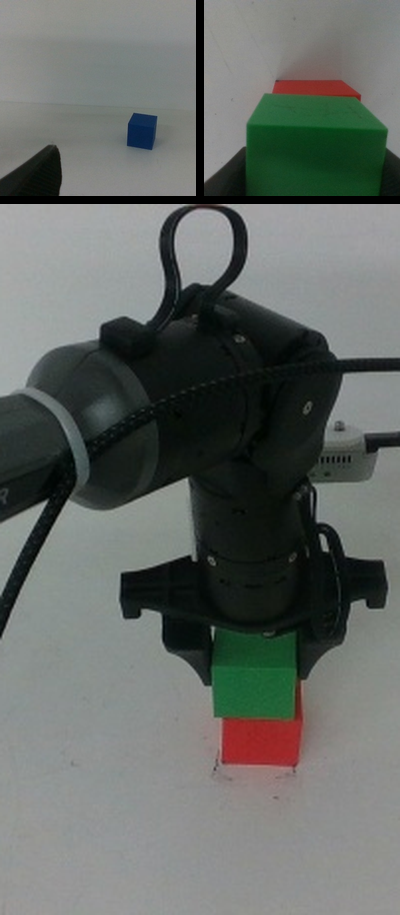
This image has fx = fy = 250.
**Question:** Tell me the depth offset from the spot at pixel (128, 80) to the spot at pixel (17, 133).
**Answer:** -9 centimeters

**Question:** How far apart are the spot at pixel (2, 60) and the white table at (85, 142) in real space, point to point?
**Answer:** 33 centimeters

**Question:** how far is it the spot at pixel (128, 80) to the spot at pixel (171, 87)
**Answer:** 11 centimeters

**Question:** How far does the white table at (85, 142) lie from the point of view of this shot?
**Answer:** 50 centimeters

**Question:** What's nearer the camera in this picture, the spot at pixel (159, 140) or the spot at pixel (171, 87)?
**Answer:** The spot at pixel (159, 140)

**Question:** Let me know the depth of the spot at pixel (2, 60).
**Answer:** 65 centimeters

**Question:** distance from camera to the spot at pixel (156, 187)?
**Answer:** 37 centimeters

